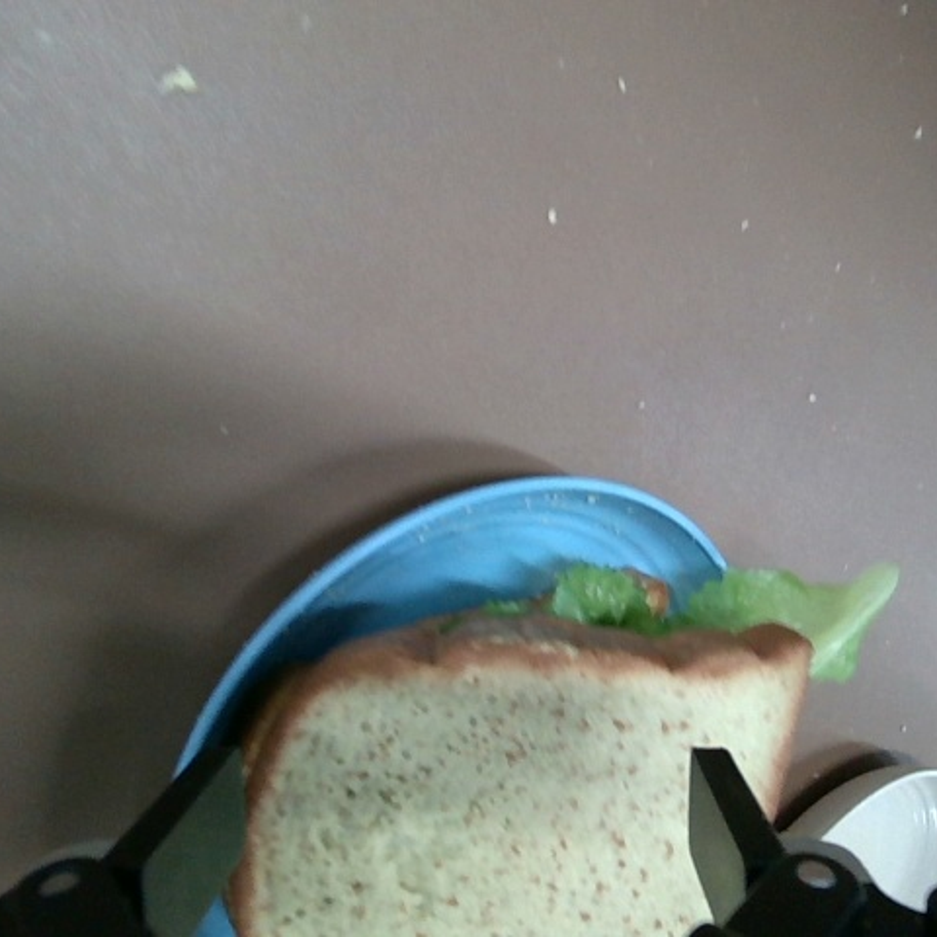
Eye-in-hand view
How far should I advance the hand so its fingertips are level with the bread slice at (481, 775), in centimeters? Return JSON. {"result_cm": 2.5}
What distance is the round blue plate at (494, 541) from the robot's fingertips, in centimeters? Return JSON. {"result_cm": 7.4}
Please check if the fingers are aligned to the bread slice at (481, 775) within 3 centimetres. Return JSON. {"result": true}
